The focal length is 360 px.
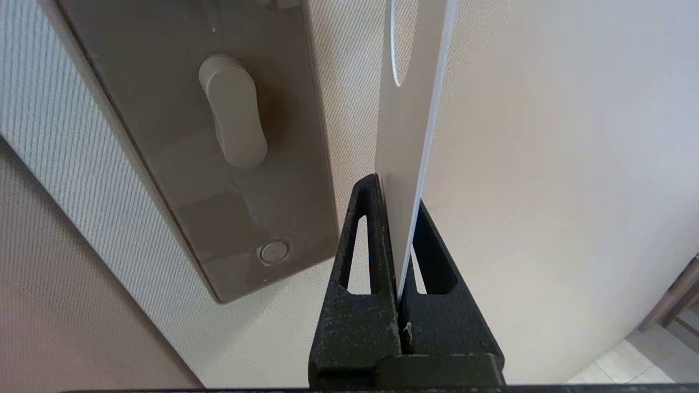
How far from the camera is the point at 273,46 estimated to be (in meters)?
0.124

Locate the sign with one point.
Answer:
[407, 153]

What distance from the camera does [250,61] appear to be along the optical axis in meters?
0.124

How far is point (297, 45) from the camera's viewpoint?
0.417 ft
